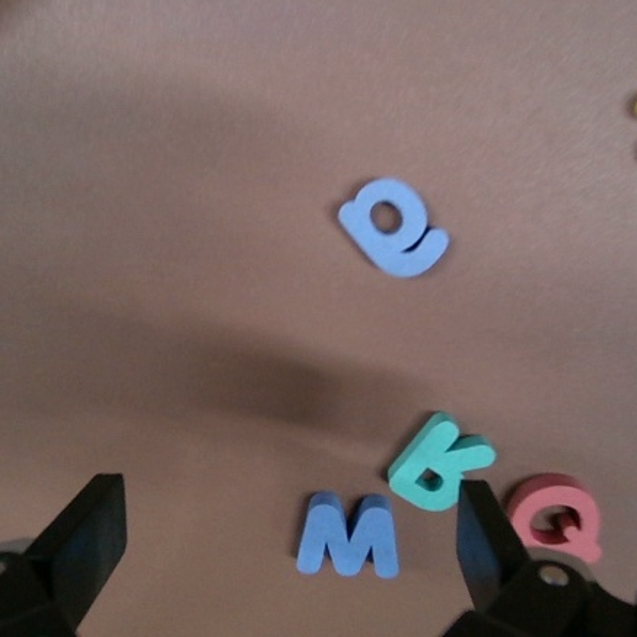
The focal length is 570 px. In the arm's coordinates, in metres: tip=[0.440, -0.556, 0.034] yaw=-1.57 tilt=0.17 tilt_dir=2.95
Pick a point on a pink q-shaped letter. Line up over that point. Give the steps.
Pink q-shaped letter: pixel (575, 534)
Going straight down, the gripper lands at: (303, 436)
Offset right in the image ~ 0.098 m
Offset up in the image ~ -0.036 m
Image right, in the arm's axes = (cos(yaw), sin(yaw)) = (cos(-1.57), sin(-1.57)) = (0.001, -1.000)
Image up, in the arm's axes = (-sin(yaw), cos(yaw)) = (1.000, 0.001)
Move = offset right * image right + offset up * image up = 0.098 * (0.001, -1.000) + (-0.036) * (1.000, 0.001) = (-0.036, -0.098) m
New position = tip + move = (0.440, -0.556) + (-0.036, -0.098) = (0.404, -0.654) m
Distance to move = sqrt((-0.036)**2 + (-0.098)**2) = 0.104 m
Lined up before the move (within 0.02 m)? 0.104 >= 0.02, so no
